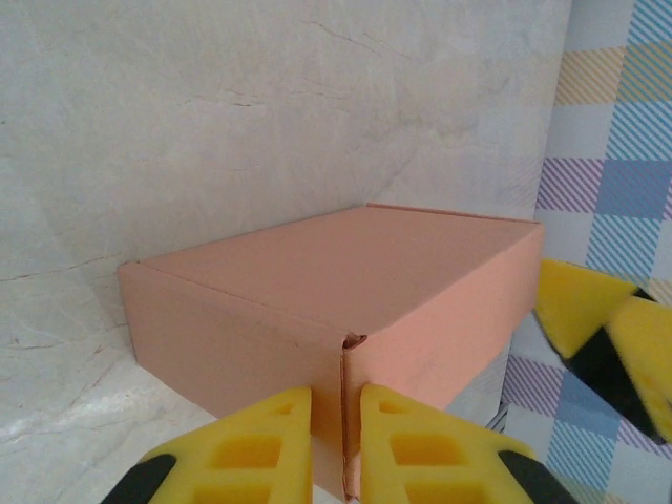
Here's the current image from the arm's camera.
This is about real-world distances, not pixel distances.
As the crow flies, the spot at pixel 371,320 to the spot at pixel 260,360 is 29 millimeters.
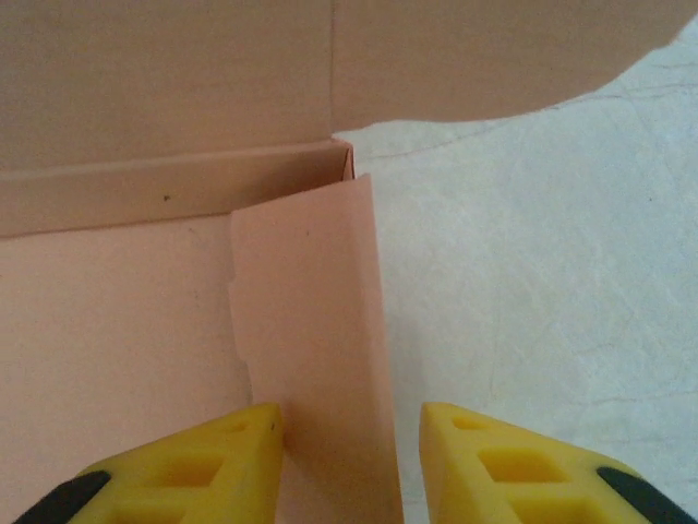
As the crow flies, the spot at pixel 232,354 to the spot at pixel 430,493 is 61 millimeters.
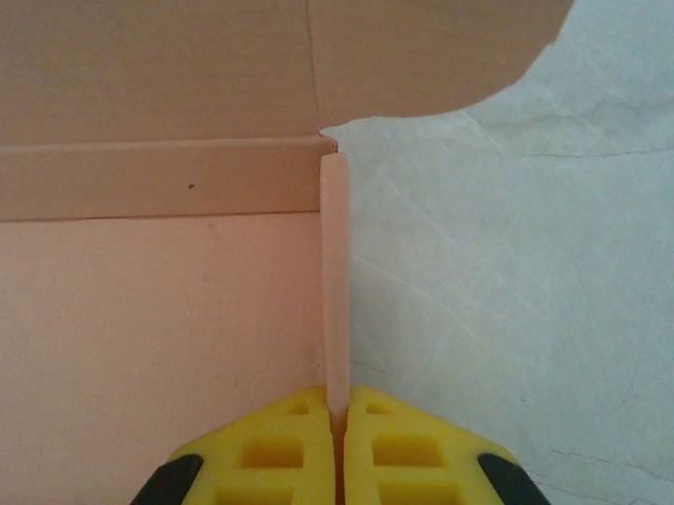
As the crow flies, the spot at pixel 213,438 to the spot at pixel 489,214 is 102 millimeters.
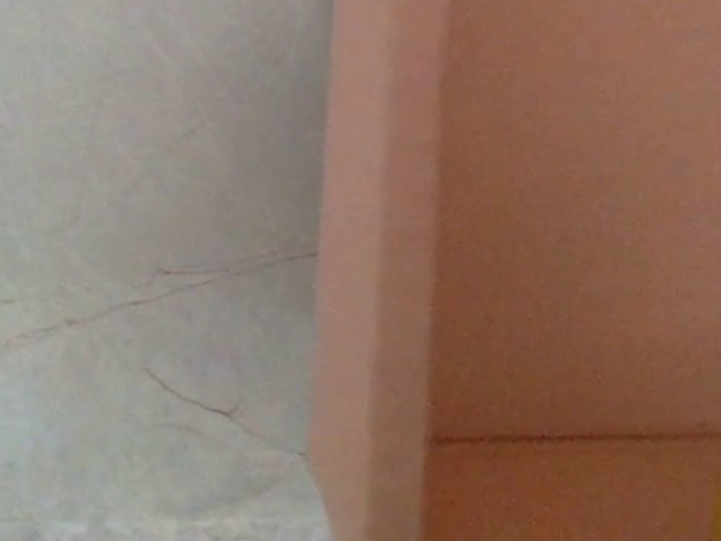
As the crow flies, the spot at pixel 302,507 to the spot at pixel 162,438 is 27 millimeters.
